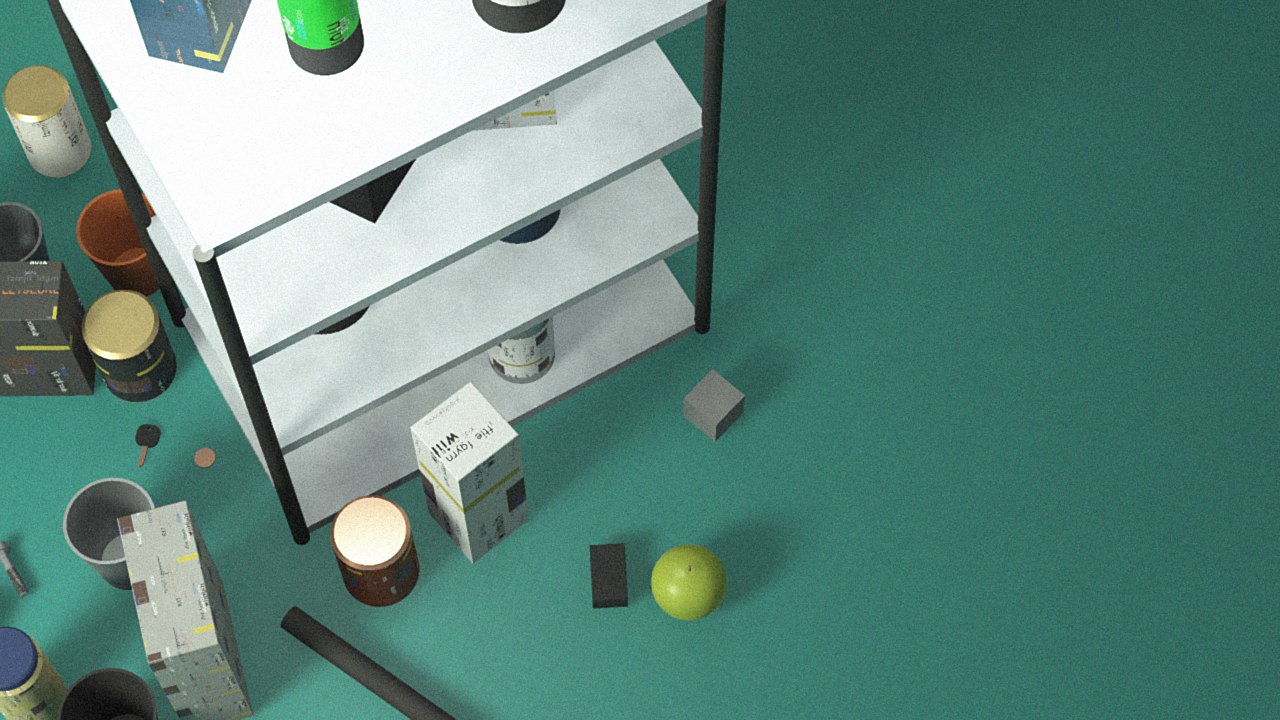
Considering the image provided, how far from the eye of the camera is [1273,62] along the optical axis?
268.7 cm

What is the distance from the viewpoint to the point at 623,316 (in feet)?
8.35

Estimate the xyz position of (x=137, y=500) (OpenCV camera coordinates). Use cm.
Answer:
(-47.3, 13.2, 239.9)

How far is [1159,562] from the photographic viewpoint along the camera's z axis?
8.046ft

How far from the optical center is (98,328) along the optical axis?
2439 millimetres

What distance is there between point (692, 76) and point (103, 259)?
637mm

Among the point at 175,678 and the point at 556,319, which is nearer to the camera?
the point at 175,678

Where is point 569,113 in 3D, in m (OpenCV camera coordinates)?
(-0.061, -0.212, 2.195)

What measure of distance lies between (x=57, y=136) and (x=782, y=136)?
0.74m

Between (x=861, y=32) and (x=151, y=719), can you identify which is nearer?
(x=151, y=719)

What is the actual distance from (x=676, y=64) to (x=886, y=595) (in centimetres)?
62.4

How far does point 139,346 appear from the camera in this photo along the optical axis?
7.976 feet

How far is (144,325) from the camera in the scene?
2.44 metres

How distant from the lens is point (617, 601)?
2419 millimetres

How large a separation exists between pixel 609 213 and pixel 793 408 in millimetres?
297

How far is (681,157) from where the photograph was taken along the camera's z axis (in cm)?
264.1

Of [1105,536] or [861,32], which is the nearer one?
[1105,536]
